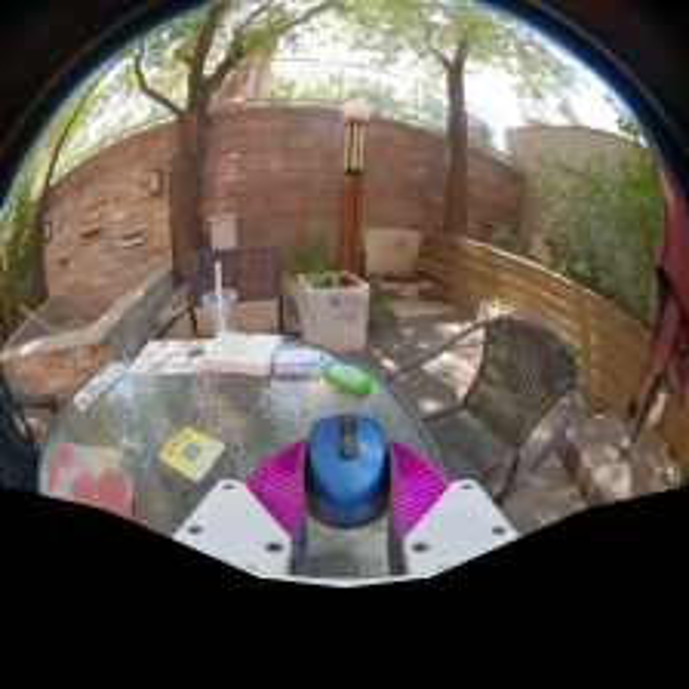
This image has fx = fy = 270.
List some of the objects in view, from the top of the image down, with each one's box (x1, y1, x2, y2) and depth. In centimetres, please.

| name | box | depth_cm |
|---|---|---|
| wooden lamp post | [338, 98, 372, 274] | 162.3 |
| brown wooden chair | [157, 246, 286, 338] | 118.7 |
| white square planter | [298, 271, 369, 351] | 183.9 |
| clear plastic cup | [203, 289, 237, 338] | 57.2 |
| gray wicker chair | [384, 317, 578, 504] | 78.3 |
| open white book | [200, 332, 283, 375] | 54.3 |
| green plastic case | [323, 363, 372, 391] | 50.9 |
| yellow QR code card | [160, 428, 225, 480] | 33.1 |

